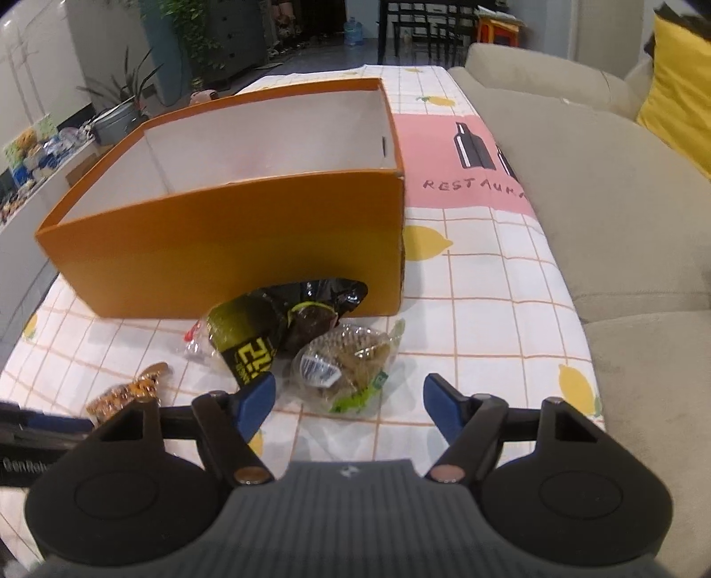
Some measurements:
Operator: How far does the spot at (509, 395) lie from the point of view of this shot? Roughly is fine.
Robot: The distance from the camera to the spot at (509, 395) comes out to 19cm.
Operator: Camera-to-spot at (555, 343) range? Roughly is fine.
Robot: In this image, the depth of the spot at (555, 343) is roughly 21cm.
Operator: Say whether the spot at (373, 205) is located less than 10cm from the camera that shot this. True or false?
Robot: False.
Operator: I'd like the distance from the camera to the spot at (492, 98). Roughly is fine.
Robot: The z-distance from the camera to the spot at (492, 98) is 60cm.
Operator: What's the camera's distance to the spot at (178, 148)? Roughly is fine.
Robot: Seen from the camera, the spot at (178, 148) lies at a depth of 34cm.
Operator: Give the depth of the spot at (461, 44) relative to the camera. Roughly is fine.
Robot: The spot at (461, 44) appears at a camera distance of 273cm.
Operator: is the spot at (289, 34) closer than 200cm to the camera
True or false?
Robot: False.
